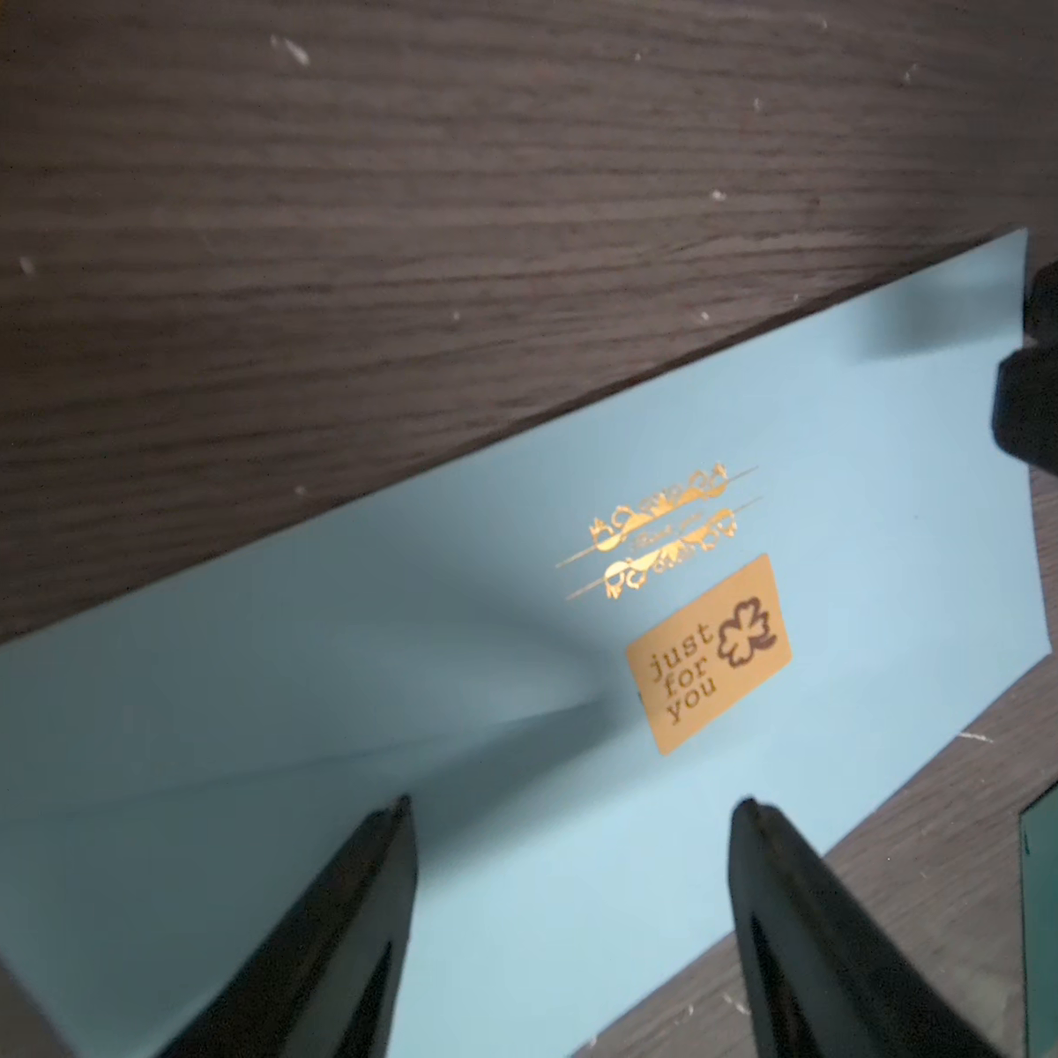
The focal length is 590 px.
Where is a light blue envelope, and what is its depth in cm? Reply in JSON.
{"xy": [340, 732], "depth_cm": 8.9}
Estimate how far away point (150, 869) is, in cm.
8.1
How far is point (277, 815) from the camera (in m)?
0.09
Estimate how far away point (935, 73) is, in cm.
11.9
